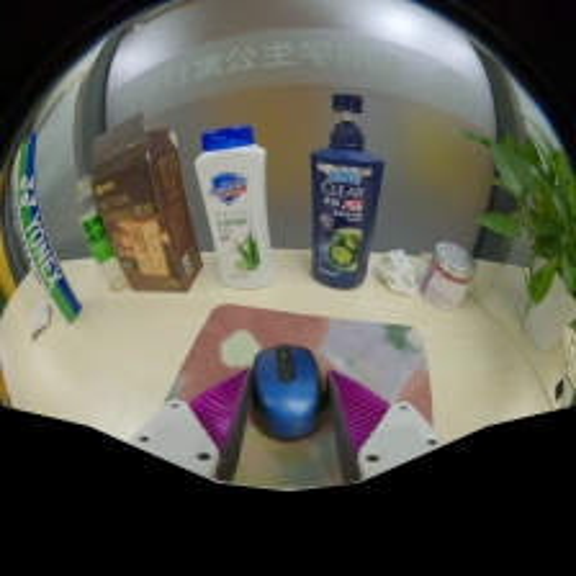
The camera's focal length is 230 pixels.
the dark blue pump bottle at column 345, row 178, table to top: 23.0 centimetres.
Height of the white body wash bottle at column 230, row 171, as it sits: 19.6 centimetres.
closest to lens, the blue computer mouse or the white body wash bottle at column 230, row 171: The blue computer mouse.
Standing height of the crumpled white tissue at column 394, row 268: 3.8 centimetres.
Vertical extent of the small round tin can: 7.0 centimetres.
